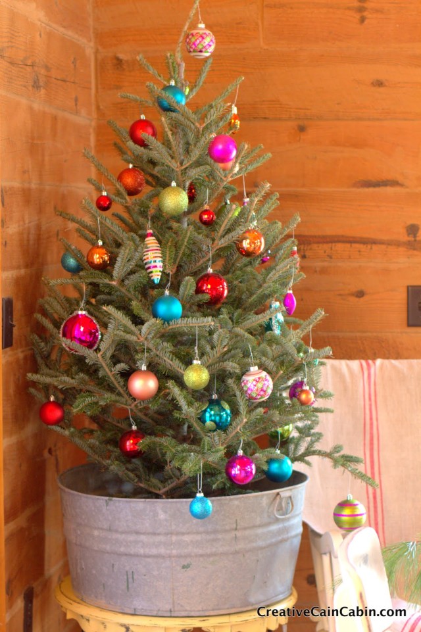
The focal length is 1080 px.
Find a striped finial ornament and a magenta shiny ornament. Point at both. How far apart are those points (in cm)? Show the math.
Striped finial ornament: at (152, 257), depth ~ 218.3 cm
Magenta shiny ornament: at (81, 331), depth ~ 216.2 cm
Offset across the image ~ 20.6 cm
Depth offset = 218.3 - 216.2 = 2.1 cm
Straight-line distance = sqrt(offset across the image**2 + depth offset**2) = sqrt(20.6**2 + 2.1**2) = 20.7 cm
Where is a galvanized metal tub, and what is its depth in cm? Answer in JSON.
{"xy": [179, 547], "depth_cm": 218.8}
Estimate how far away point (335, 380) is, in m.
2.686
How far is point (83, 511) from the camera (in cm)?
224.9
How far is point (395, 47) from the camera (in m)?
2.834
